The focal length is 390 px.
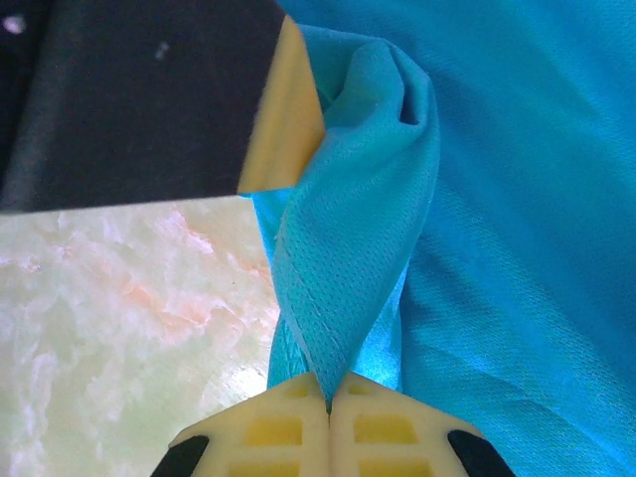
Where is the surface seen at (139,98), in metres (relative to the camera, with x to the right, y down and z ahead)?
(-0.028, -0.022, 0.059)

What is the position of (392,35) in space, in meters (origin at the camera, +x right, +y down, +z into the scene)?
(0.030, -0.086, 0.161)

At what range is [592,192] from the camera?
13.7cm

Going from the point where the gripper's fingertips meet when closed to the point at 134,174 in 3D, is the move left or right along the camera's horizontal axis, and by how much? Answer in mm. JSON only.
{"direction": "left", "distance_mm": 31}

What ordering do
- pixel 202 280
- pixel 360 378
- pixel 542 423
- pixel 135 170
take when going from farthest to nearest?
pixel 202 280 > pixel 542 423 > pixel 360 378 > pixel 135 170

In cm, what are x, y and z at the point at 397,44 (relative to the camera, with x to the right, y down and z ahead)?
(3.2, -8.1, 16.0)

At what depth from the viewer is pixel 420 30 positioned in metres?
0.158

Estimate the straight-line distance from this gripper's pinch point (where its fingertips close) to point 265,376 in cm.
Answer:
9.0

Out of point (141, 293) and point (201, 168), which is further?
point (141, 293)

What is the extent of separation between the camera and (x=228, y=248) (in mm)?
193

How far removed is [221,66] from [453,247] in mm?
110

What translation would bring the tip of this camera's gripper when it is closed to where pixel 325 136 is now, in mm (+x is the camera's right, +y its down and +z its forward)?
(-1, -62, 5)

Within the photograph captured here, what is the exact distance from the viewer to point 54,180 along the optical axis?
2.15 inches

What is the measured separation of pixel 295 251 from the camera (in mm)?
87

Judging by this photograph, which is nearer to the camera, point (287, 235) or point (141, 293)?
point (287, 235)

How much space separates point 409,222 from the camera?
103 mm

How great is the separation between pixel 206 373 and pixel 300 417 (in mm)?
130

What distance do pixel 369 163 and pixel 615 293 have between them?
101 millimetres

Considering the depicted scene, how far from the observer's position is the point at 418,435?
0.064m

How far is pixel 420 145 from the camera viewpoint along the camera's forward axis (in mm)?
117

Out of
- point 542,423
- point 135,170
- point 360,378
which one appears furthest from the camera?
point 542,423

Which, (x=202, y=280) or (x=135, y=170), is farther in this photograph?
(x=202, y=280)

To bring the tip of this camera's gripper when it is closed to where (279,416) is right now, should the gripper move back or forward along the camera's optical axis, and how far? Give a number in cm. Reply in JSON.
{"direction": "back", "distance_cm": 2.2}

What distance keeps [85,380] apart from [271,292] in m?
0.121

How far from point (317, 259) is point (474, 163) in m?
0.093

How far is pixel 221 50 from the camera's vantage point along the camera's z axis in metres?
0.065

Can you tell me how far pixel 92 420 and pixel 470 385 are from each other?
19.2cm
